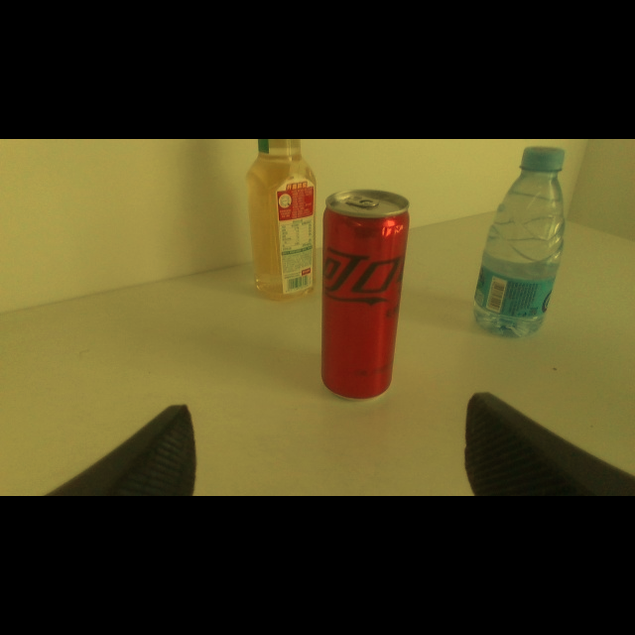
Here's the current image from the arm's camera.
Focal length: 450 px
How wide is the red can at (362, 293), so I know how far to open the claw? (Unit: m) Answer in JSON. {"estimate_m": 0.054}
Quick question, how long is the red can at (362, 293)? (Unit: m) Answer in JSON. {"estimate_m": 0.152}
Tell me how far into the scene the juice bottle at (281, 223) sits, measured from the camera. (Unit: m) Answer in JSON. {"estimate_m": 0.445}
